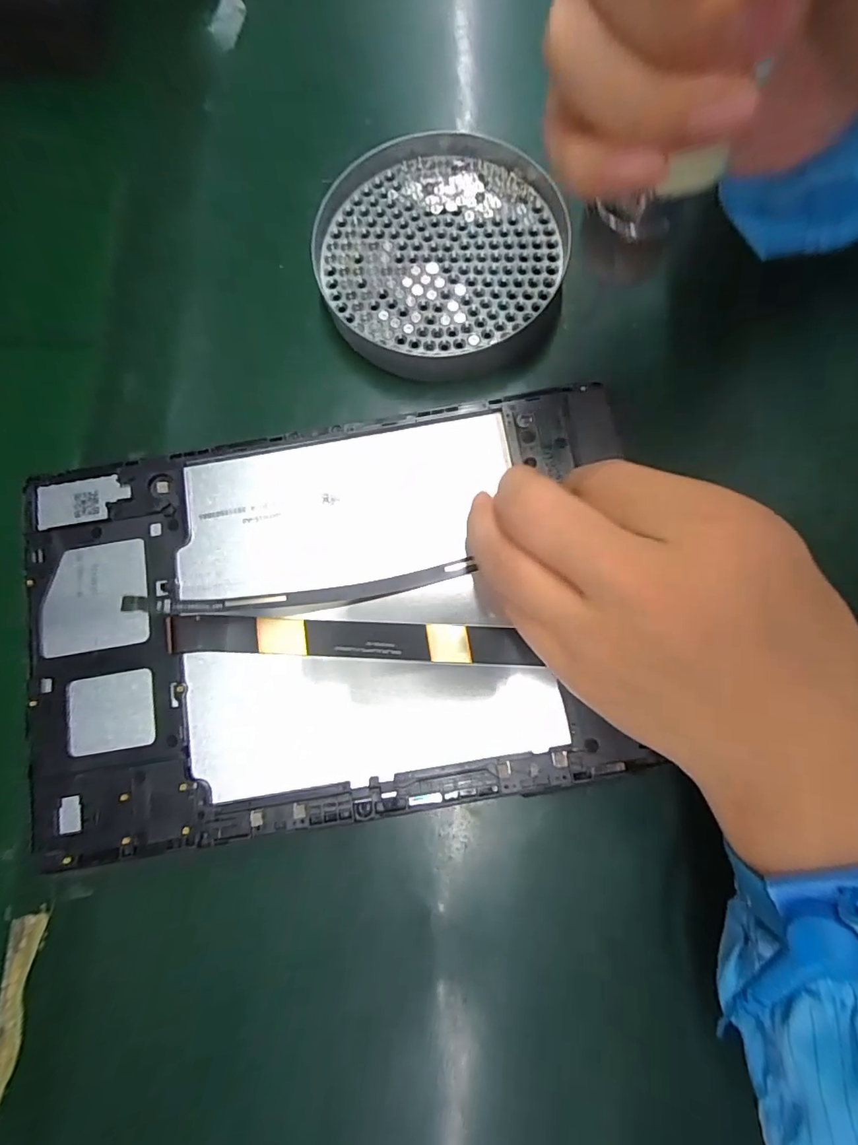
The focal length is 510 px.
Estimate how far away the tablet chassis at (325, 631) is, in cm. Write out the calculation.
Edges: (35, 859), (654, 755)
Actual span ≈ 23.8 cm
Span in pixels = sqrt((654 - 35)^2 + (859 - 755)^2) = 628 px
Distance = focal length * actual span / span in pixels = 510 * 23.8 / 628 = 19.3 cm
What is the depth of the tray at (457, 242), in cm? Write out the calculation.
Edges: (310, 252), (571, 252)
Actual span ≈ 12.2 cm
Span in pixels = 571 - 310 = 261 px
Distance = focal length * actual span / span in pixels = 510 * 12.2 / 261 = 23.8 cm
